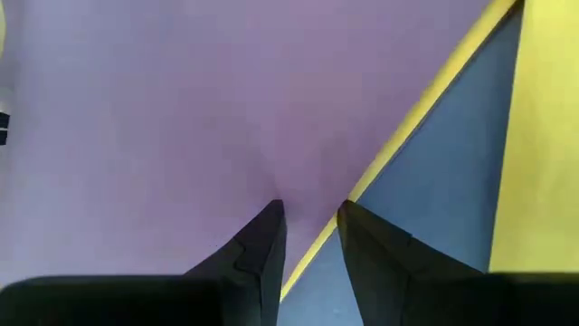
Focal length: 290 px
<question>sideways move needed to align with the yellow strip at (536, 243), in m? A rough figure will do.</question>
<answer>From here, 0.07 m to the right.</answer>
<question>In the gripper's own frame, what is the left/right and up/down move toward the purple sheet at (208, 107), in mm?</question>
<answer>It's 46 mm to the left and 34 mm up.</answer>
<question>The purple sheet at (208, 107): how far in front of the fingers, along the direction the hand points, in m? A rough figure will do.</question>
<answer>0.03 m more.</answer>
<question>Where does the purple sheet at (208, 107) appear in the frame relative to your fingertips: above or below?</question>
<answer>The purple sheet at (208, 107) appears above the fingertips in the frame.</answer>
